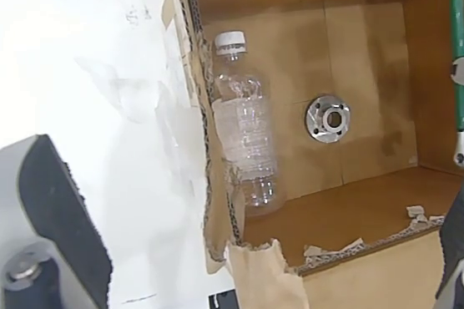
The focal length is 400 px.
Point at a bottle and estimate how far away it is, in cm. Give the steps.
Position in the image: (241, 106)
Endpoints: (228, 32), (260, 214)
Apparent size = √((260 − 228)² + (214 − 32)²) = 185 px
Real size ≈ 18.5 cm
Distance from the camera = focal length × real size ÷ apparent size = 400 × 18.5 ÷ 185 = 40.0 cm
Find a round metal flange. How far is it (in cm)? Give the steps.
Position in the image: (326, 115)
Endpoints: (327, 94), (327, 142)
Apparent size = 142 − 94 = 48 px
Real size ≈ 5.6 cm
Distance from the camera = focal length × real size ÷ apparent size = 400 × 5.6 ÷ 48 = 46.7 cm
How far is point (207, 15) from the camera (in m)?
0.408
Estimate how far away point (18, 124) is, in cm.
37.5
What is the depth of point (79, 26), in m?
0.383
